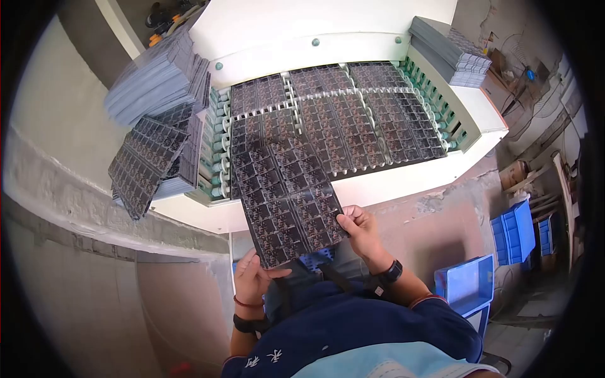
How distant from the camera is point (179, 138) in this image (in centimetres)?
28.9

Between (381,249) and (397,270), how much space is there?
0.233 ft

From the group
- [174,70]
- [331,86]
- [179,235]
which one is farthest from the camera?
[179,235]

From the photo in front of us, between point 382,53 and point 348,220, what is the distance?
0.592 meters

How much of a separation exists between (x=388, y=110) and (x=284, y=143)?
308 mm

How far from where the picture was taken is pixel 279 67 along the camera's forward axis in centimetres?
53.7

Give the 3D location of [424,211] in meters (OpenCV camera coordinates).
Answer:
(0.948, 0.214, 1.210)

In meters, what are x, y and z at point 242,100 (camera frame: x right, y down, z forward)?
(-0.169, -0.253, 0.540)

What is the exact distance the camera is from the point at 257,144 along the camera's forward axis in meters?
0.468

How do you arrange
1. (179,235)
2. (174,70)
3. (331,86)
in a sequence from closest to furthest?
(174,70), (331,86), (179,235)

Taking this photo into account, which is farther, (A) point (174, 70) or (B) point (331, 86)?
(B) point (331, 86)

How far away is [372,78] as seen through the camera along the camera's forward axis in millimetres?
516

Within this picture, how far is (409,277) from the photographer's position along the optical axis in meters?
0.321

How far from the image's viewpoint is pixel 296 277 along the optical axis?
0.545 metres

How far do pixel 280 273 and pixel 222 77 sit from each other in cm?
57.9

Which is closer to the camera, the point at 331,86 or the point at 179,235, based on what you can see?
the point at 331,86

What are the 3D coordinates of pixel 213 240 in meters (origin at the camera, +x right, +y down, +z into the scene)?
(-0.528, 0.368, 1.106)

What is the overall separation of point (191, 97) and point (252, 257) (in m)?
0.366

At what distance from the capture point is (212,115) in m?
0.532

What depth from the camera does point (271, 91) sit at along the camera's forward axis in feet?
1.765

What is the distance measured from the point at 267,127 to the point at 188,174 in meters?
0.244

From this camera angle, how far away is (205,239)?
1.008 meters
